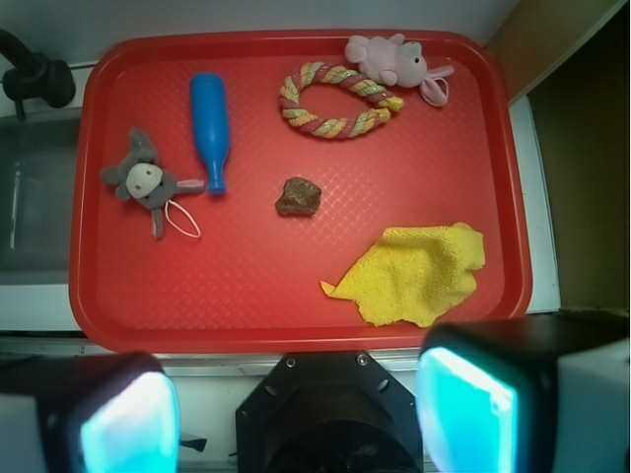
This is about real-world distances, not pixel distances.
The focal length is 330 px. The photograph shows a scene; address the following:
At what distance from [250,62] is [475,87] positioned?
219mm

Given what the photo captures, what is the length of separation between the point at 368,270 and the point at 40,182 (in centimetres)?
32.6

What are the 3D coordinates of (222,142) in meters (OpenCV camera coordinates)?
(-0.067, -0.085, 0.279)

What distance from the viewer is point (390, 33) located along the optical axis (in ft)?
0.987

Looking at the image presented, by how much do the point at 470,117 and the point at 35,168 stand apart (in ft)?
1.405

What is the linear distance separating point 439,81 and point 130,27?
29.8cm

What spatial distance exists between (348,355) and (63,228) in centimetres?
28.8

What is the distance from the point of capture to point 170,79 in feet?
1.006

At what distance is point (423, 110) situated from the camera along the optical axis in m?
0.300

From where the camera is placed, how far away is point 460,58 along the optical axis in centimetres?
30.4

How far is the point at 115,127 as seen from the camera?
0.303 m

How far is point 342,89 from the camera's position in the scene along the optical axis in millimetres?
303

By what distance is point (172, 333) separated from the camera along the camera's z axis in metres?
0.275

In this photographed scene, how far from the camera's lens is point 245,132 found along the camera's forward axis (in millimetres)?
299

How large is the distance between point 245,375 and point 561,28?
0.376m

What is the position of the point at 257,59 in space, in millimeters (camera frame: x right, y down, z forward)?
(-40, -175, 307)

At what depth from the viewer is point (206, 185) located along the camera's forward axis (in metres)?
0.294

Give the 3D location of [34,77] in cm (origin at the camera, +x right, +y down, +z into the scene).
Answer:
(-24.8, -15.3, 27.6)
